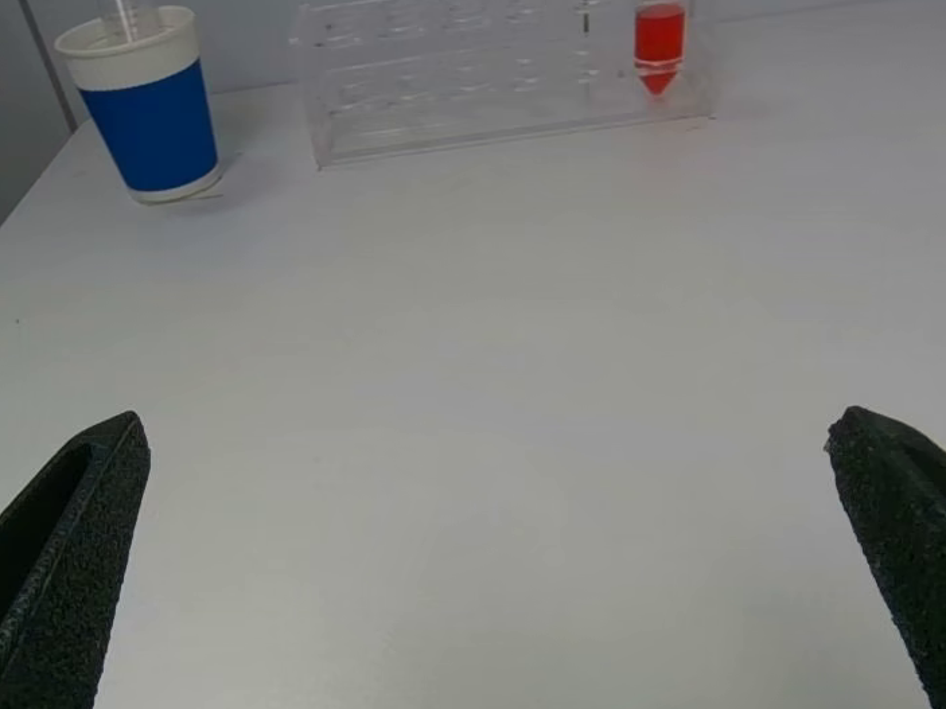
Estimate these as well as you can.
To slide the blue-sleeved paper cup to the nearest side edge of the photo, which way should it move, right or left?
left
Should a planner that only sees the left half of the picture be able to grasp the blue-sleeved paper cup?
yes
